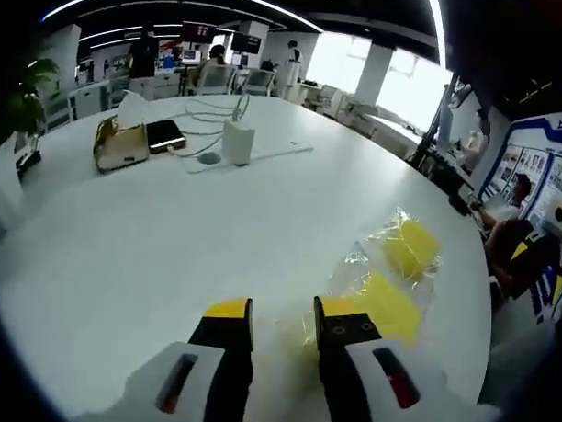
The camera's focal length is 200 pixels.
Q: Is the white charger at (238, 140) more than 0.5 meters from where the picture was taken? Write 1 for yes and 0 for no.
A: 0
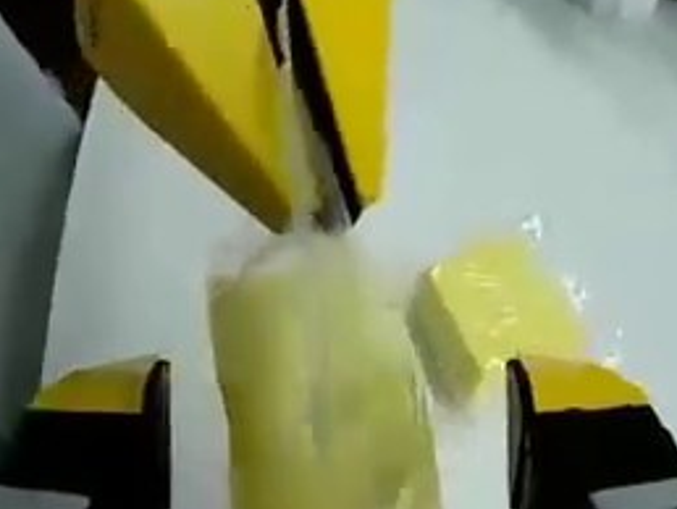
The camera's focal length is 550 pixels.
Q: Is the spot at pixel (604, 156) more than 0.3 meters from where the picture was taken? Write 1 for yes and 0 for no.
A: 1
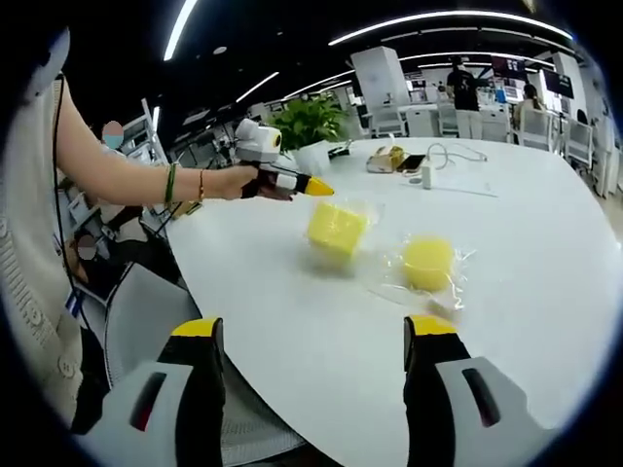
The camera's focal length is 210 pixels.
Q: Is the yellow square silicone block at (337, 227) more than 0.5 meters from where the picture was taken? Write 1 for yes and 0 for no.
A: 0
